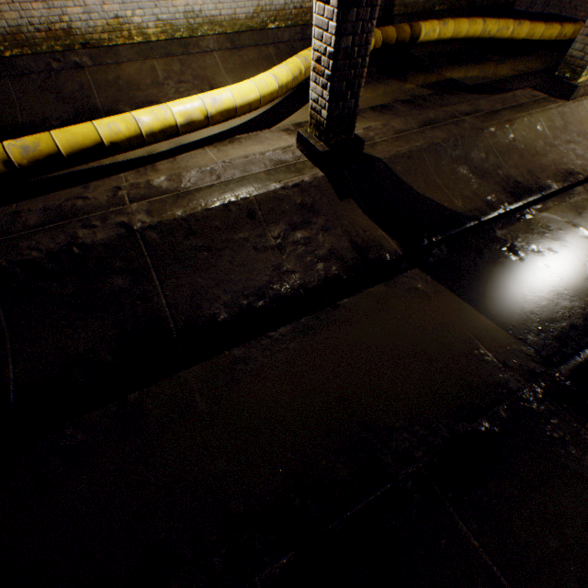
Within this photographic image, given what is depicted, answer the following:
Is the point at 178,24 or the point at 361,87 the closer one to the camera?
the point at 361,87

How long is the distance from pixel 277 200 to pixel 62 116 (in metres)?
4.63

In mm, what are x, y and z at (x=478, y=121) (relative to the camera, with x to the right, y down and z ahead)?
(2856, -2671, 4559)

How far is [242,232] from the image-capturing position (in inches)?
126

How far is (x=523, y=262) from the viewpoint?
3.45 metres

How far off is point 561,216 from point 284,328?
4.13 metres

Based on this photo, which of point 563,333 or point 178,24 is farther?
point 178,24

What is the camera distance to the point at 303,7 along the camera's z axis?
6.61 metres

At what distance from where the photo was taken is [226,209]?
3.21 m

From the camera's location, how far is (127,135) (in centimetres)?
383

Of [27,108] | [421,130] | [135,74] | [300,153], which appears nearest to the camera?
[300,153]

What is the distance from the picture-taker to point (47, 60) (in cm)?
529

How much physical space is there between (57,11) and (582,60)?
8837 millimetres

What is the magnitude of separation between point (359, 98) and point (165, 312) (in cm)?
310

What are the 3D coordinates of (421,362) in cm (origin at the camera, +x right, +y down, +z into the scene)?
(116, 62, 267)

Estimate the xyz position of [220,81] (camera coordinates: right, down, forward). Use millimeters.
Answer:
(-1532, -4406, 6090)

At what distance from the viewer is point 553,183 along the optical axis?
13.8ft

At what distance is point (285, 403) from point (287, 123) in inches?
198

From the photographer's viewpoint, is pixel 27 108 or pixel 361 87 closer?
pixel 361 87

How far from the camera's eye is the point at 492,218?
3.77 meters

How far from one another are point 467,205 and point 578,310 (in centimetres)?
170

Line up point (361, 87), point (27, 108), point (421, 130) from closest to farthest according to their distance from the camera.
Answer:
point (361, 87) → point (421, 130) → point (27, 108)

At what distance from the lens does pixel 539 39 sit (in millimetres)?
8156
